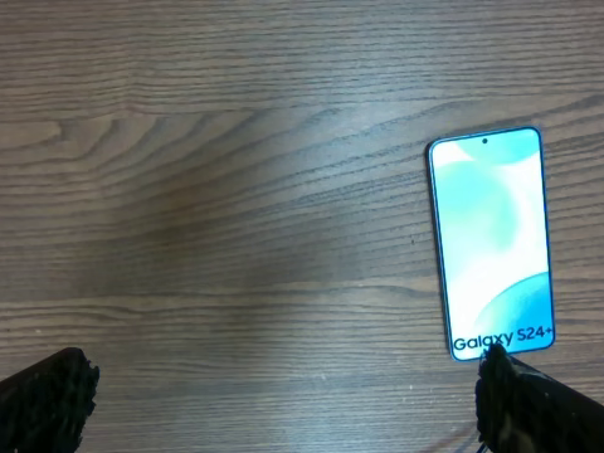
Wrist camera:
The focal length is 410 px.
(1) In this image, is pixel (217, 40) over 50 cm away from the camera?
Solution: No.
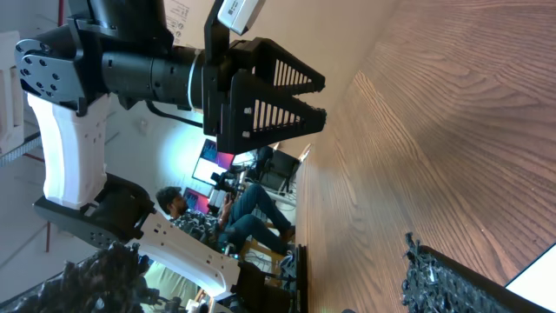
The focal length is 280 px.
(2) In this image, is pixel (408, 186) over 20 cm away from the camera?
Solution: Yes.
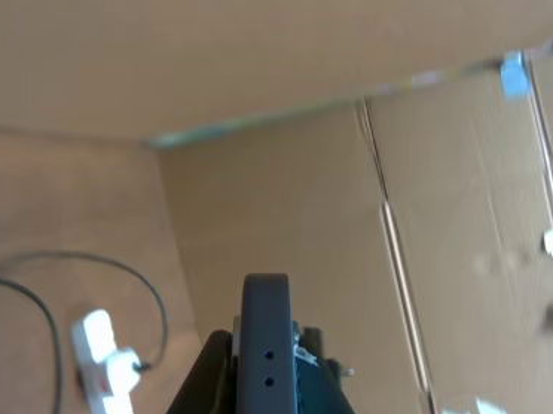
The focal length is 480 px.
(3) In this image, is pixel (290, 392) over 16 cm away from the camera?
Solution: No.
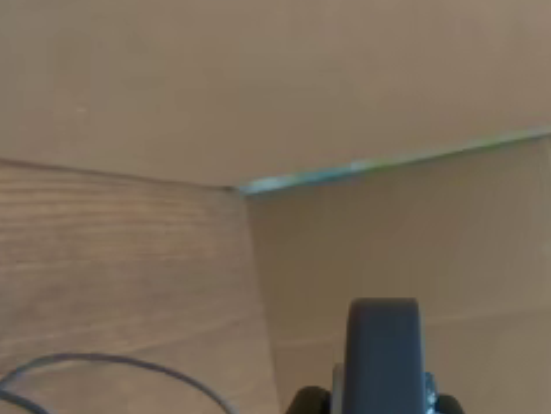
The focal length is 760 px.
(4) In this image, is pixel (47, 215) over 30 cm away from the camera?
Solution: Yes.
